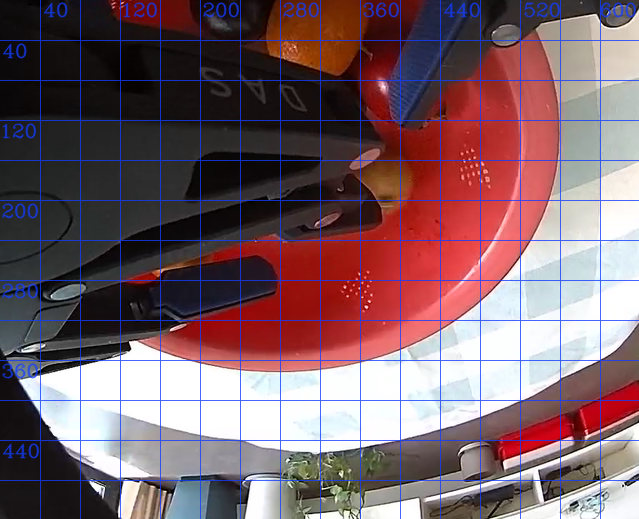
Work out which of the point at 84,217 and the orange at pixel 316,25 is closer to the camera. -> I'd say the point at 84,217.
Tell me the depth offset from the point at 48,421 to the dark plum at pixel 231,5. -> -146.9 cm, approximately.
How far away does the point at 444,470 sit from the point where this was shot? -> That's 193.1 cm.
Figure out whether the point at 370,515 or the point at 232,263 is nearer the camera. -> The point at 232,263, I think.
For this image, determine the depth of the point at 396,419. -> It's about 37.0 cm away.
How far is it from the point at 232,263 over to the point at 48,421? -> My estimate is 201.0 cm.
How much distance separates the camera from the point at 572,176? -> Depth: 19.1 cm.
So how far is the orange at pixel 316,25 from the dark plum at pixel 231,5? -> Roughly 2.7 cm.
